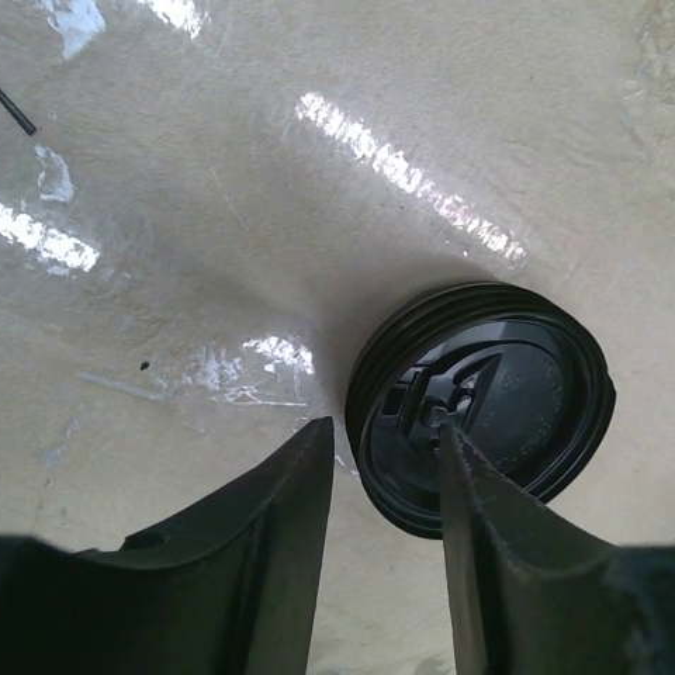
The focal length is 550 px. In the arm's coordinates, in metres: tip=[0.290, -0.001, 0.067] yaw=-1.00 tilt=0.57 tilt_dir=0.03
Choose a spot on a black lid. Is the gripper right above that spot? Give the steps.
Black lid: at (483, 357)
Where the gripper would land: (356, 384)
Offset right in the image ≈ 0.040 m
Offset up in the image ≈ 0.007 m
Image right, in the arm's axes = (cos(yaw), sin(yaw)) = (cos(-1.00), sin(-1.00)) = (0.540, -0.841)
Image up, in the arm's axes = (-sin(yaw), cos(yaw)) = (0.841, 0.540)
Move = offset right × image right + offset up × image up = 0.040 × (0.540, -0.841) + 0.007 × (0.841, 0.540) = (0.027, -0.030) m
Goal = tip + move = (0.290, -0.001) + (0.027, -0.030) = (0.317, -0.031) m
Length of the move = √(0.027² + (-0.030)²) = 0.040 m
Lined up (within 0.02 m)? 0.040 ≥ 0.02, so no
